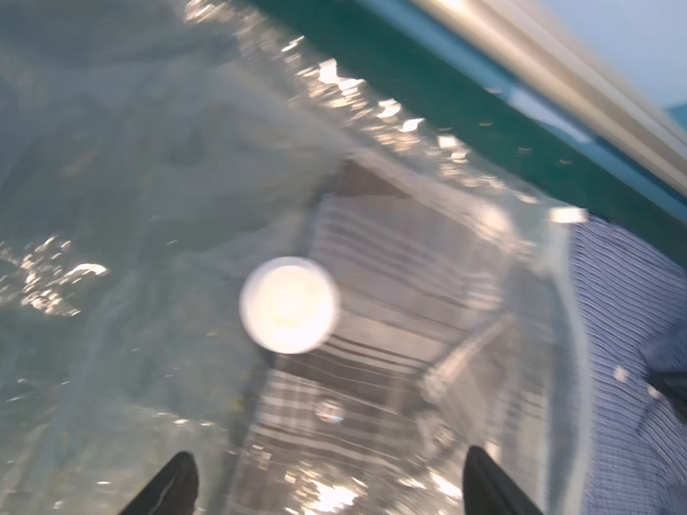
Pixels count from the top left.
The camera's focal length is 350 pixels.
Test: the round valve at column 289, row 305 width greater than 10 centimeters? Format: JSON
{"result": false}
What's the distance to the round valve at column 289, row 305 from the camera position (centimetres)? Format: JSON
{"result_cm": 22.0}
